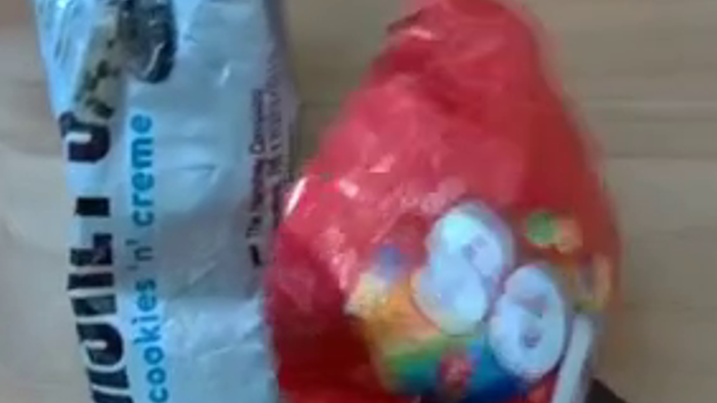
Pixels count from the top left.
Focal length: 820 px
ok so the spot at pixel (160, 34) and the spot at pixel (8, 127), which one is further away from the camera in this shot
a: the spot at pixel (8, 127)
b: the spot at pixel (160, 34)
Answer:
a
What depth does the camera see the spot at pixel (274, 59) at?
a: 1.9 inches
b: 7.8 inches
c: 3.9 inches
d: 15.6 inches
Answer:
c
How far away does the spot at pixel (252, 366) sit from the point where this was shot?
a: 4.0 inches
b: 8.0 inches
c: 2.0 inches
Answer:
a
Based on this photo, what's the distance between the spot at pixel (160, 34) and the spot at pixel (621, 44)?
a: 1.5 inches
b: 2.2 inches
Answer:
b
